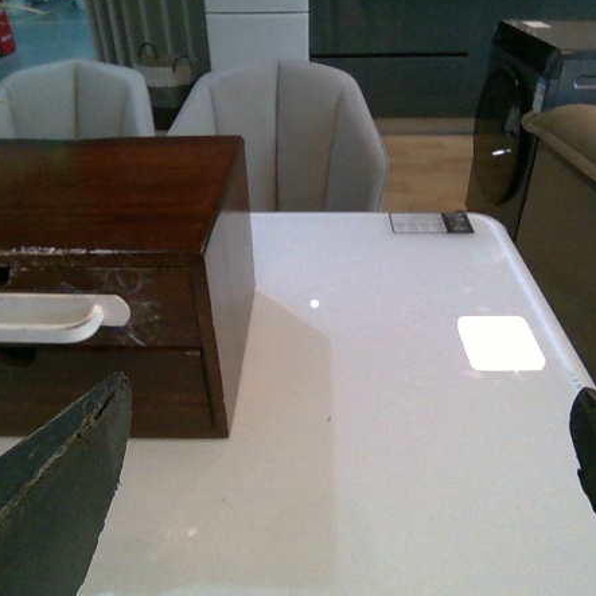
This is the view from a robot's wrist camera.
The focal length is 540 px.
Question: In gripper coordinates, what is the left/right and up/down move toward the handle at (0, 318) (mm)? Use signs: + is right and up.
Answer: [-256, -172]

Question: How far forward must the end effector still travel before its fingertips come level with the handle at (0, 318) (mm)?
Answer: 278

